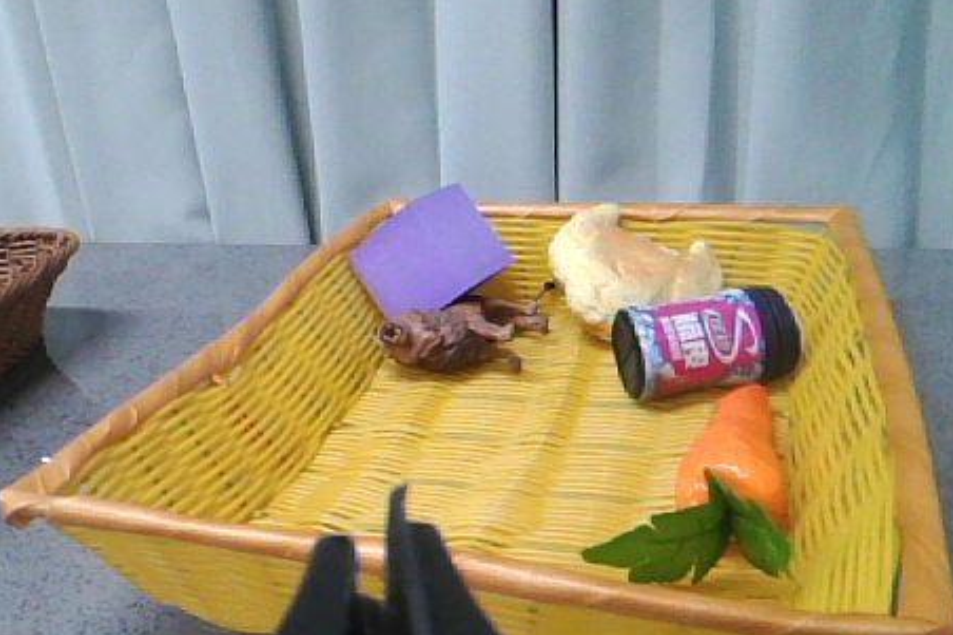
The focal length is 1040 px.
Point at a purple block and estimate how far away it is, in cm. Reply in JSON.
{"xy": [439, 245], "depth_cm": 58.8}
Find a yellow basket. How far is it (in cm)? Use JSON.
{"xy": [275, 444], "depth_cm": 48.8}
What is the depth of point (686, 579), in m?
0.38
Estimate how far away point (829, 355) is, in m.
0.47
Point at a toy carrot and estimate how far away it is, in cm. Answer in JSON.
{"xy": [734, 446], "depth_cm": 40.1}
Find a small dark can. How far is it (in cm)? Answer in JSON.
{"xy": [738, 334], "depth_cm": 50.8}
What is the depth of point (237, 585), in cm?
34.9
